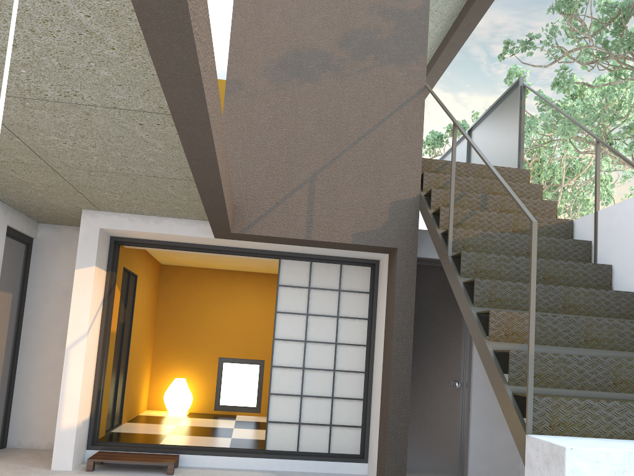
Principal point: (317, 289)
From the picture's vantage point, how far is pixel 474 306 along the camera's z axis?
136 inches

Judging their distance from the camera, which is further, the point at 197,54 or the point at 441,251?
the point at 441,251

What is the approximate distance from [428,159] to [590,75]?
1469 cm

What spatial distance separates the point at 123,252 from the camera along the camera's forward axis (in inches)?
221

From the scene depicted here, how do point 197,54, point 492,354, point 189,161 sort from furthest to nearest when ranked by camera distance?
point 492,354 > point 189,161 > point 197,54

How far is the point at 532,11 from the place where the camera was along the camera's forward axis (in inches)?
684

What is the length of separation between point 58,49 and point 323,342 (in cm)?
367

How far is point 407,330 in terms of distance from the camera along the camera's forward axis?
15.2ft

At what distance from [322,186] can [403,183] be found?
0.71 meters

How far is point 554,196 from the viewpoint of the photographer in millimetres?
11987

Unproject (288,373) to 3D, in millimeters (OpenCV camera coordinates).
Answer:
(-276, 802, 5241)

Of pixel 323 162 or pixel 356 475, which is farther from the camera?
pixel 356 475

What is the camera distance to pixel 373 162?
15.6 ft

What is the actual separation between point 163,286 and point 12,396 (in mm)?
2896

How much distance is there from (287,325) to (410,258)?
1.38 m

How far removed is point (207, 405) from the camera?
7.74 m

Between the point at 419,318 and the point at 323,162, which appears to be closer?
the point at 323,162

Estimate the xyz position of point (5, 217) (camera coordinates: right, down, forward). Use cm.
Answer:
(-270, -62, 473)

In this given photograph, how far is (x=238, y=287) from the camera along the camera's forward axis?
26.1 ft

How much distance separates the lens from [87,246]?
15.4 feet

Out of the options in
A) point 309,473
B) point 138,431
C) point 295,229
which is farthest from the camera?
point 138,431

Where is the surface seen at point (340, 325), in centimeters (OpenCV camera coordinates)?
(23, 35, 535)

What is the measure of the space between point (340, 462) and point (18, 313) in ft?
11.1
